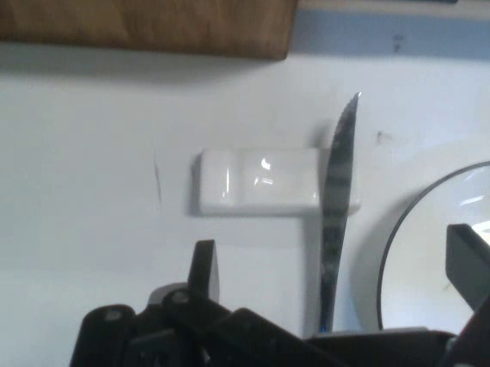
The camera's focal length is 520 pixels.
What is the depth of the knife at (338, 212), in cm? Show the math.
Actual size ≈ 1.7 cm
Edges: (322, 211), (348, 213)
Size in the image = √((348 - 322)² + (213 - 211)²) = 26 px
Distance = focal length · actual size / size in the image = 520 · 1.7 / 26 = 34.0 cm
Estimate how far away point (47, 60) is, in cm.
38.3
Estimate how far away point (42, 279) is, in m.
0.336
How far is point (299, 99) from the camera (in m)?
0.373
